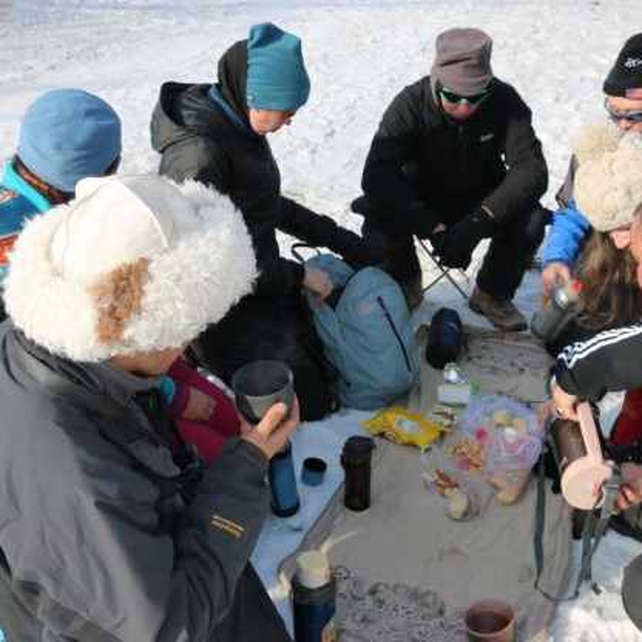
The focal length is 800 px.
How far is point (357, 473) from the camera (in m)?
3.311
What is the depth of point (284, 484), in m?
3.277
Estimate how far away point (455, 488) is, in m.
3.553
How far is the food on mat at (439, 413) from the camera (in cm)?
395.3
